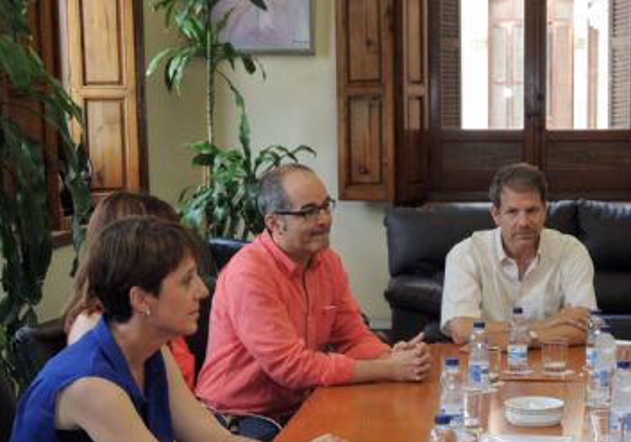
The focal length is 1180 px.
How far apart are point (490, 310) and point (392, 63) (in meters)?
3.22

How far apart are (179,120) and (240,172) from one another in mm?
1013

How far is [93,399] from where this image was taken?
222cm

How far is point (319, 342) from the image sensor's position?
3.66 meters

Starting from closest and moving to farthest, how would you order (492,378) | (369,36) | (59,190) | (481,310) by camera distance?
(492,378), (481,310), (59,190), (369,36)

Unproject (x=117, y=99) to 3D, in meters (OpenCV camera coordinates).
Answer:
(-1.07, -0.66, 6.56)

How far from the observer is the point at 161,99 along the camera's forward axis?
24.1ft

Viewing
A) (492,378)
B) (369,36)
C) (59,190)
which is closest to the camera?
(492,378)

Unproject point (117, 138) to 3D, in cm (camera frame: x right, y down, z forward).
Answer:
(-108, -45, 658)

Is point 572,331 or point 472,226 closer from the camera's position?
point 572,331

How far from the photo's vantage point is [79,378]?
2.25 metres

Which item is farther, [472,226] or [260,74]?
[260,74]

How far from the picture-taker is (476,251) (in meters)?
4.25

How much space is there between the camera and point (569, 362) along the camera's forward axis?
3.56 m

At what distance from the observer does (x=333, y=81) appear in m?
7.47

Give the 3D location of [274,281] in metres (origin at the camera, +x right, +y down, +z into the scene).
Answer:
(-0.12, 0.18, 3.45)

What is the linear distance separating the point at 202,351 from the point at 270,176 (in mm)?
728

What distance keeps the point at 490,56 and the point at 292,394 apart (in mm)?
4533

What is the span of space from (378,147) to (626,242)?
5.87ft

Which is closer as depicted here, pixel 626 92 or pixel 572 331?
pixel 572 331

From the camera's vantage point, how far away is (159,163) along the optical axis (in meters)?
7.31

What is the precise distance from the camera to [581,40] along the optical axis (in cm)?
751

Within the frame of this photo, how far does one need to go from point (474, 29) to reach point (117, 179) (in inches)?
99.1
